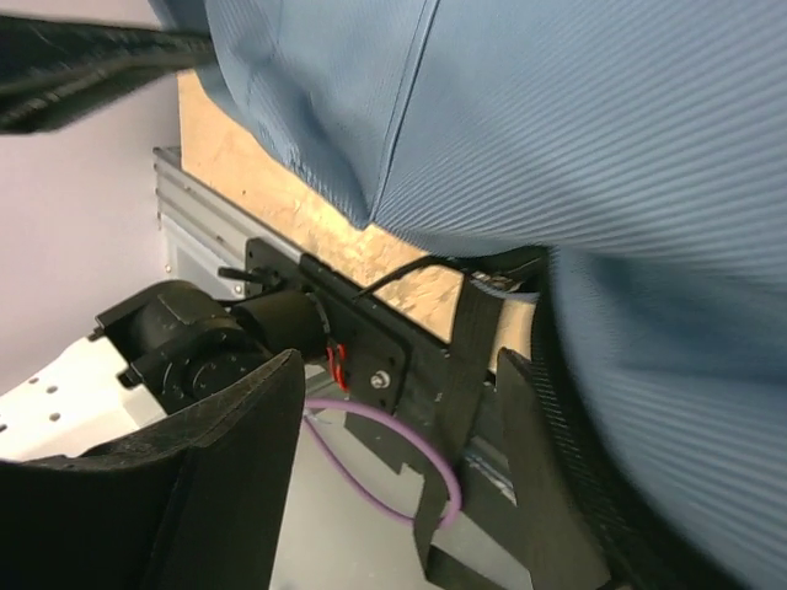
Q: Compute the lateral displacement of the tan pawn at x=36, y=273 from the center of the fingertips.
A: I can't spot any tan pawn.
Q: Should you shift left or right to be lined up with the strap at x=474, y=357?
A: Right.
